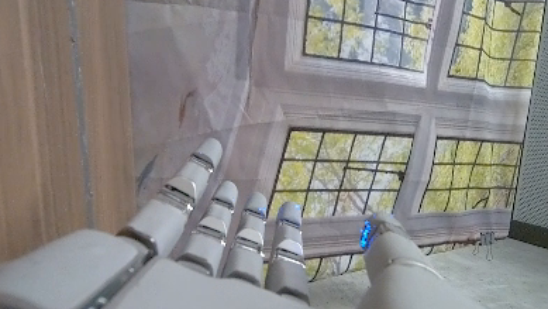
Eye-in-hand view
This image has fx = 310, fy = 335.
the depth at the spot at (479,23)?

Its depth is about 26.4 in.

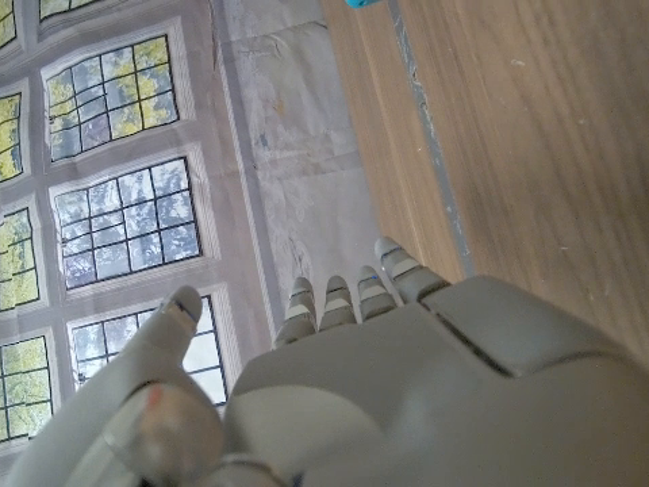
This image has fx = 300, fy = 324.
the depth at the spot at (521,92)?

Its depth is about 6.3 in.

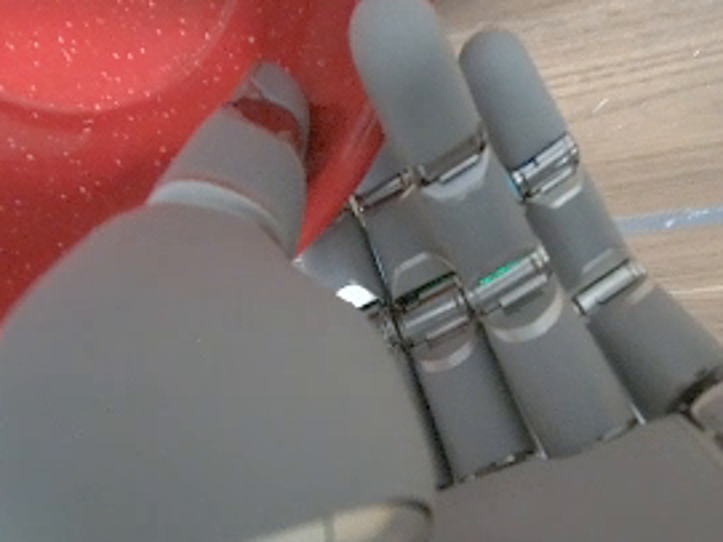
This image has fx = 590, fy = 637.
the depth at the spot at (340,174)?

Its depth is about 4.8 in.

